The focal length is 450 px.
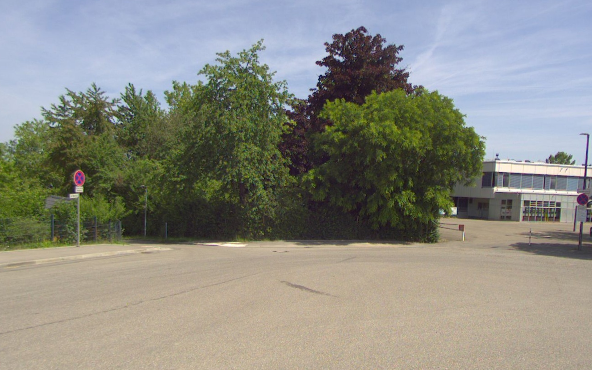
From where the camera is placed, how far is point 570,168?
68963mm

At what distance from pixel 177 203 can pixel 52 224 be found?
15.4 m

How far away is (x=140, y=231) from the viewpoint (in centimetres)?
3778

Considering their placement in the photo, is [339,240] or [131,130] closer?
[339,240]

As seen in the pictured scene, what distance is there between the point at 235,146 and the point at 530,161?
5495 centimetres

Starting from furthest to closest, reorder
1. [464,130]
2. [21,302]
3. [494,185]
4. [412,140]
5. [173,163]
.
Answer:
1. [494,185]
2. [173,163]
3. [464,130]
4. [412,140]
5. [21,302]

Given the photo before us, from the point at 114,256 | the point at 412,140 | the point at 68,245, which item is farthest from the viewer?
the point at 412,140

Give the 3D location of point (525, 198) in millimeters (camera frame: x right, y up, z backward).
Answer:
(30394, -1808, -60489)

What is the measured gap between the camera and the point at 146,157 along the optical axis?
3923 centimetres

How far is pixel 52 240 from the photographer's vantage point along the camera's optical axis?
16.9 meters

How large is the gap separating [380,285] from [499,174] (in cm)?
6151

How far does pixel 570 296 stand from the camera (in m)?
9.45

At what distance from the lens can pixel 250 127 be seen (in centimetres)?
2789

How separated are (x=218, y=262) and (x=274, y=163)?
16.4 meters

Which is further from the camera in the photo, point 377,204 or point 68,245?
point 377,204

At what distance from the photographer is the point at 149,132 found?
146 feet

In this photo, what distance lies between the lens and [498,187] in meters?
64.9

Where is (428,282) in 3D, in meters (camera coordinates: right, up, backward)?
(3.20, -2.26, -10.80)

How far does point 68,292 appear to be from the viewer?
7.92 m

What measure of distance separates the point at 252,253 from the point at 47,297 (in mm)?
10515

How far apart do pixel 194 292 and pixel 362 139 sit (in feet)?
63.8

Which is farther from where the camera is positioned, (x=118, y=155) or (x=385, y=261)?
(x=118, y=155)

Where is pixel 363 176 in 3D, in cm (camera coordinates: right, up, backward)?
(404, 49, -2693)
